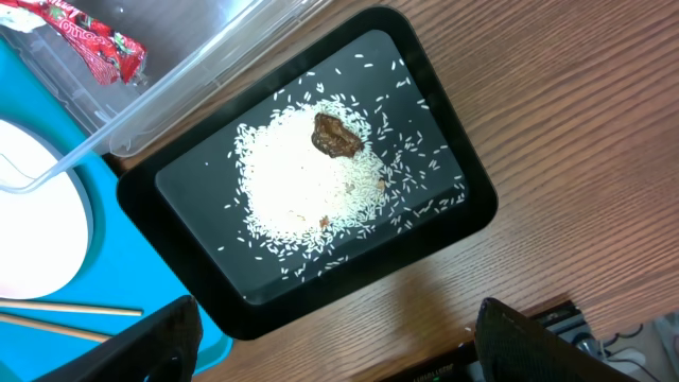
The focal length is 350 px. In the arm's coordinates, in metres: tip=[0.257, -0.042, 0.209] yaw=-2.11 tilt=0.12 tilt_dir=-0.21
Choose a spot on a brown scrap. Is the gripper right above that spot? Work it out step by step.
Brown scrap: pixel (335, 141)
Where the gripper would land: (347, 155)
Offset right in the picture ≈ -0.010 m
Offset up in the picture ≈ 0.013 m
Picture right, in the arm's axes = (cos(yaw), sin(yaw)) = (cos(-2.11), sin(-2.11)) = (-0.513, -0.858)
Picture up, in the arm's axes = (-sin(yaw), cos(yaw)) = (0.858, -0.513)
Move = offset right * picture right + offset up * picture up = -0.010 * (-0.513, -0.858) + 0.013 * (0.858, -0.513) = (0.016, 0.002) m
Goal = tip + move = (0.257, -0.042) + (0.016, 0.002) = (0.273, -0.040) m
Length of the move = sqrt(0.016^2 + 0.002^2) = 0.016 m
Lined up (within 0.02 m)? 0.016 < 0.02, so yes
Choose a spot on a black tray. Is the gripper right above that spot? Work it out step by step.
Black tray: pixel (171, 190)
Where the gripper would land: (347, 155)
Offset right in the picture ≈ -0.166 m
Offset up in the picture ≈ -0.039 m
Picture right, in the arm's axes = (cos(yaw), sin(yaw)) = (cos(-2.11), sin(-2.11)) = (-0.513, -0.858)
Picture up, in the arm's axes = (-sin(yaw), cos(yaw)) = (0.858, -0.513)
Move = offset right * picture right + offset up * picture up = -0.166 * (-0.513, -0.858) + (-0.039) * (0.858, -0.513) = (0.052, 0.162) m
Goal = tip + move = (0.257, -0.042) + (0.052, 0.162) = (0.309, 0.120) m
Length of the move = sqrt(0.052^2 + 0.162^2) = 0.170 m
Lined up (within 0.02 m)? 0.170 >= 0.02, so no
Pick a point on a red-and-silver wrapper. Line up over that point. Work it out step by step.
Red-and-silver wrapper: pixel (111, 53)
Where the gripper would land: (347, 155)
Offset right in the picture ≈ -0.165 m
Offset up in the picture ≈ 0.079 m
Picture right, in the arm's axes = (cos(yaw), sin(yaw)) = (cos(-2.11), sin(-2.11)) = (-0.513, -0.858)
Picture up, in the arm's axes = (-sin(yaw), cos(yaw)) = (0.858, -0.513)
Move = offset right * picture right + offset up * picture up = -0.165 * (-0.513, -0.858) + 0.079 * (0.858, -0.513) = (0.152, 0.101) m
Goal = tip + move = (0.257, -0.042) + (0.152, 0.101) = (0.409, 0.059) m
Length of the move = sqrt(0.152^2 + 0.101^2) = 0.182 m
Lined up already (within 0.02 m)? 0.182 >= 0.02, so no
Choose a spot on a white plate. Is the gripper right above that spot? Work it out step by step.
White plate: pixel (46, 215)
Where the gripper would land: (347, 155)
Offset right in the picture ≈ -0.294 m
Offset up in the picture ≈ -0.065 m
Picture right, in the arm's axes = (cos(yaw), sin(yaw)) = (cos(-2.11), sin(-2.11)) = (-0.513, -0.858)
Picture up, in the arm's axes = (-sin(yaw), cos(yaw)) = (0.858, -0.513)
Move = offset right * picture right + offset up * picture up = -0.294 * (-0.513, -0.858) + (-0.065) * (0.858, -0.513) = (0.095, 0.286) m
Goal = tip + move = (0.257, -0.042) + (0.095, 0.286) = (0.352, 0.244) m
Length of the move = sqrt(0.095^2 + 0.286^2) = 0.301 m
Lined up (within 0.02 m)? 0.301 >= 0.02, so no
